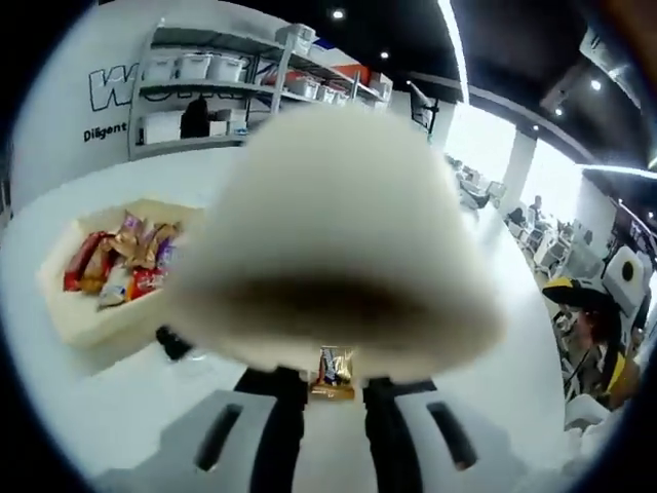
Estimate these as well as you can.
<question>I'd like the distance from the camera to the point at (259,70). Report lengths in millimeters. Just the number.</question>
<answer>1945</answer>
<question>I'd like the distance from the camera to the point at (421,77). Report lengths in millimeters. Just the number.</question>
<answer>3561</answer>
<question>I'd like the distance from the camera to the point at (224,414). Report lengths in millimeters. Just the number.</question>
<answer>44</answer>
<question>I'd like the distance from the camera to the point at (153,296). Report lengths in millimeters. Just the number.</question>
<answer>98</answer>
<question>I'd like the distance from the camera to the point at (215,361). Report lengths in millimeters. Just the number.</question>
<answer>108</answer>
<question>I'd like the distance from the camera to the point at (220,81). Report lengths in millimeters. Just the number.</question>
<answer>1248</answer>
